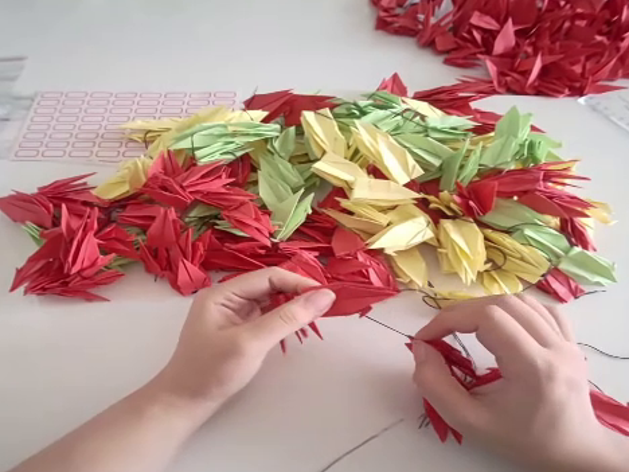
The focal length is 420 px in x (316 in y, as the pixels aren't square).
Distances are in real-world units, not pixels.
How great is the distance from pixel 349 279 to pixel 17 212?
26.7 cm

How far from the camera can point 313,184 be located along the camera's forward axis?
0.364m

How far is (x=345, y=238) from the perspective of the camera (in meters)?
0.313

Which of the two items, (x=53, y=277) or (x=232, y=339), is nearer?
(x=232, y=339)

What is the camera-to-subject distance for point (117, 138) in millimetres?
409

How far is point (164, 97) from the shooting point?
0.445 meters

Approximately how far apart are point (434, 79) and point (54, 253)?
1.396ft

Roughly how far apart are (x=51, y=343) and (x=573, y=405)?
0.324 meters

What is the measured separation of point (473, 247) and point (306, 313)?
0.488 feet

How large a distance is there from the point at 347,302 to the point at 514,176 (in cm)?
18.1

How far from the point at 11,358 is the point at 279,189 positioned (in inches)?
9.96

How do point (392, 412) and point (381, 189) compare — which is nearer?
point (392, 412)

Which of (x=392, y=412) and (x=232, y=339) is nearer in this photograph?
(x=232, y=339)

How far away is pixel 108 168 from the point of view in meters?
0.380

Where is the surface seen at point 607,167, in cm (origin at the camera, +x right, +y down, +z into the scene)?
(25.2, -7.5, 40.5)

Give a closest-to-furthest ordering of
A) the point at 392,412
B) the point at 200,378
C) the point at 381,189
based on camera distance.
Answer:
the point at 200,378, the point at 392,412, the point at 381,189

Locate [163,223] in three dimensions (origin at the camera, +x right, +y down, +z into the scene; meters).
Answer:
(-0.106, -0.011, 0.295)

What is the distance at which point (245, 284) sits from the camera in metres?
0.238

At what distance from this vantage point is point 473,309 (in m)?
0.213

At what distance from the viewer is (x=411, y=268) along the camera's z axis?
31.1cm

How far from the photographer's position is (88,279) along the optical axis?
0.285 meters

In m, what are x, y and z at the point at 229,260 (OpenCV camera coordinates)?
(-0.062, 0.023, 0.307)

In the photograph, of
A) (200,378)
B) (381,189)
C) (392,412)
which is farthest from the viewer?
(381,189)
